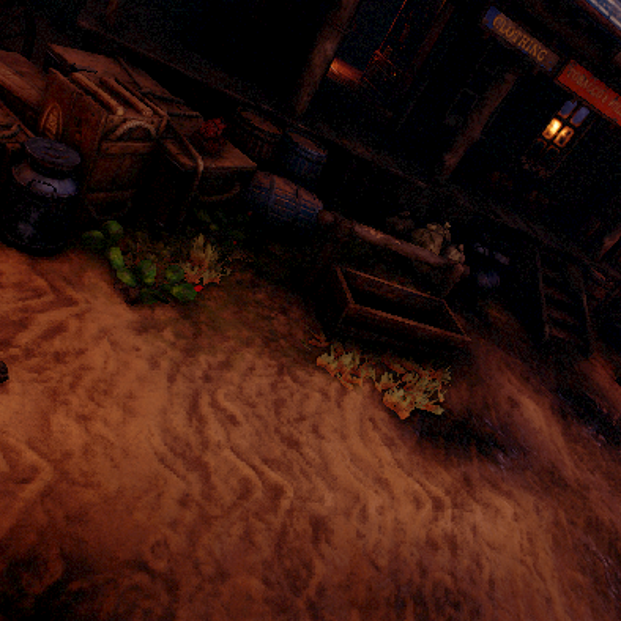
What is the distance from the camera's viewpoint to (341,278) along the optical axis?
15.9ft

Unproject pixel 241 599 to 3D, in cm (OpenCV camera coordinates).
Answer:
(-35, 150, 264)

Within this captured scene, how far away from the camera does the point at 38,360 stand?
10.4 ft

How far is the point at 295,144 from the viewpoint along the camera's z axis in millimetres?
5960

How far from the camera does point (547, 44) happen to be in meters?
6.32

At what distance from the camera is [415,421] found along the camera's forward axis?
4514 millimetres

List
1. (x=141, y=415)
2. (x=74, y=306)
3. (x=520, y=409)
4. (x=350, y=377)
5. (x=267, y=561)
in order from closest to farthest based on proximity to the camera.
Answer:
(x=267, y=561) < (x=141, y=415) < (x=74, y=306) < (x=350, y=377) < (x=520, y=409)

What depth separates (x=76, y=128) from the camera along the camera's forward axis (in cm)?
389

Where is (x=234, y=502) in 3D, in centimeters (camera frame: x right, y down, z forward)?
(-45, 115, 305)

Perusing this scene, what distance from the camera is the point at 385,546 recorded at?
130 inches

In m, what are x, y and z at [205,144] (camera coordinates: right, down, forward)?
(-0.94, -1.52, 4.65)

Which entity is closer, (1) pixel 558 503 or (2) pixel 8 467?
(2) pixel 8 467

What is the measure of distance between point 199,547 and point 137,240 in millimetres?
2639

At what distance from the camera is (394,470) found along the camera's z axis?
3883 millimetres

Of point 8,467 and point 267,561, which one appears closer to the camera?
point 8,467

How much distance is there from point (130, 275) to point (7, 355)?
1051 mm

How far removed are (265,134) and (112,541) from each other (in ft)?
14.7

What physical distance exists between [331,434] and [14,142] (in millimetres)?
3199

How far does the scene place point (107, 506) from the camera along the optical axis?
2.70m

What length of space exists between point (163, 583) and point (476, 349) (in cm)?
485

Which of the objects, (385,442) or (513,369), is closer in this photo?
(385,442)

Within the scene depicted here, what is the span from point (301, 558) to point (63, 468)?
4.63ft

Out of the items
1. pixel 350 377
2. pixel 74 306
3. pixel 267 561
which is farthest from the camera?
pixel 350 377
